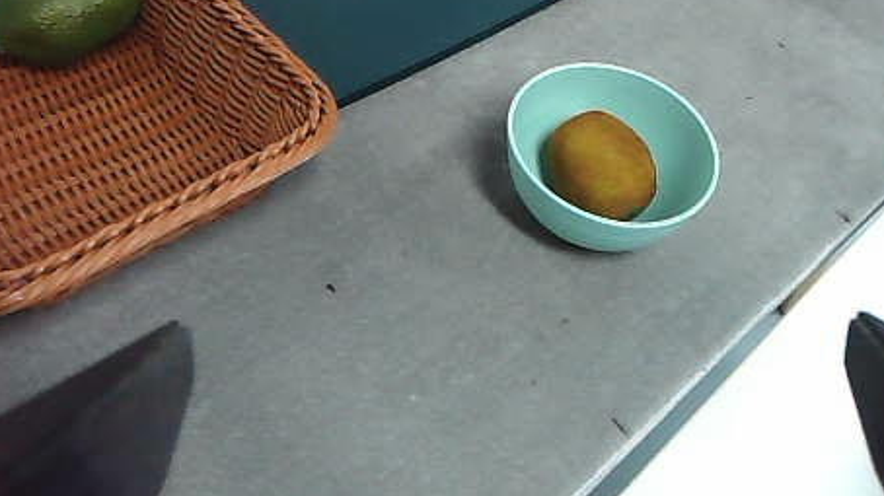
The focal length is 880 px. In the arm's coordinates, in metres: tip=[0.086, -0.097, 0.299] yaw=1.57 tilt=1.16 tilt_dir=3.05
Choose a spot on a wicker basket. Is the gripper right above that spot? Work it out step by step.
Wicker basket: pixel (121, 168)
Spot straight below the gripper: below the picture
Error right in the picture ≈ -0.162 m
Error up in the picture ≈ 0.245 m
Picture right, in the arm's axes = (cos(yaw), sin(yaw)) = (cos(1.57), sin(1.57)) = (0.001, 1.000)
Picture up, in the arm's axes = (-sin(yaw), cos(yaw)) = (-1.000, 0.001)
Move = error right × picture right + error up × picture up = -0.162 × (0.001, 1.000) + 0.245 × (-1.000, 0.001) = (-0.245, -0.162) m
Goal = tip + move = (0.086, -0.097) + (-0.245, -0.162) = (-0.159, -0.259) m
Length of the move = √((-0.245)² + (-0.162)²) = 0.294 m
Lined up (within 0.02 m)? 0.294 ≥ 0.02, so no
